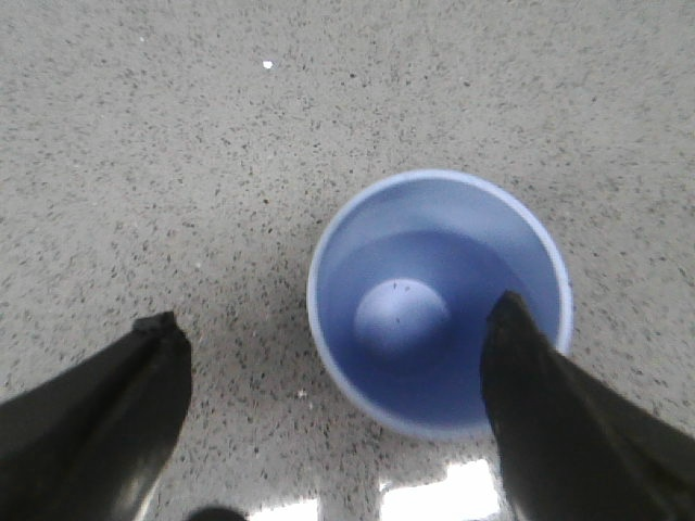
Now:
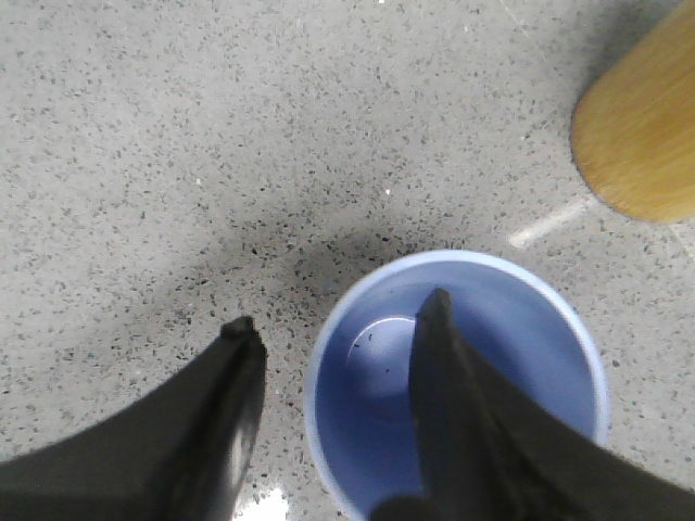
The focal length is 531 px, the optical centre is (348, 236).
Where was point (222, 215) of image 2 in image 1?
[660, 119]
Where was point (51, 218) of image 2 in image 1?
[523, 79]
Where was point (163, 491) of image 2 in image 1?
on the gripper
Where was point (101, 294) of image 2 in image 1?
[550, 146]
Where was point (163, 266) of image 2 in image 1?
[604, 141]
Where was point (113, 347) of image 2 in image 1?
[551, 188]
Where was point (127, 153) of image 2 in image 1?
[593, 50]
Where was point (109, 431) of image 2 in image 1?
on the gripper
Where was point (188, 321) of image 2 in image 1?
[616, 190]
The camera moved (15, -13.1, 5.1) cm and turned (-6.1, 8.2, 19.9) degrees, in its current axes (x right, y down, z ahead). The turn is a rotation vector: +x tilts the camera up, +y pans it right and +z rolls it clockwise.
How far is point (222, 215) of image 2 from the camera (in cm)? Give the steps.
Match in image 1: (660, 119)
Lens distortion: small
Corrected for the turn = (660, 119) rotated by (6.1, -8.2, -19.9) degrees = (511, -17)
Disparity in x = 511 − 222 = 289 px
Pixels from centre = 511 − 348 = 163 px
Depth = (focal length × move right − pixels from centre × move ahead) ÷ disparity = (531 × 15 − 163 × 5.1) ÷ 289 = (7965 − 831.3) ÷ 289 = 7133.7 ÷ 289 = 24.7 cm
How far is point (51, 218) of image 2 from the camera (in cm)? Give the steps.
Match in image 1: (523, 79)
Lens distortion: small
Corrected for the turn = (523, 79) rotated by (6.1, -8.2, -19.9) degrees = (375, -17)
Disparity in x = 375 − 51 = 324 px
Pixels from centre = 375 − 348 = 27 px
Depth = (focal length × move right − pixels from centre × move ahead) ÷ disparity = (531 × 15 − 27 × 5.1) ÷ 324 = (7965 − 137.7) ÷ 324 = 7827.3 ÷ 324 = 24.2 cm
